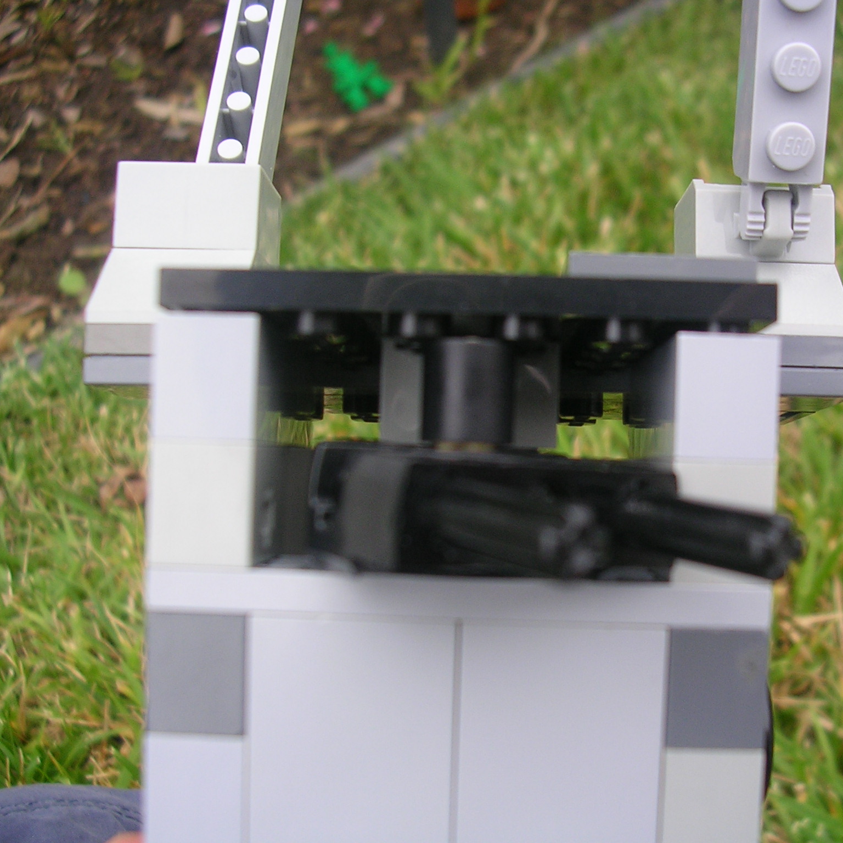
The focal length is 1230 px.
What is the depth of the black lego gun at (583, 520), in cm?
10.2
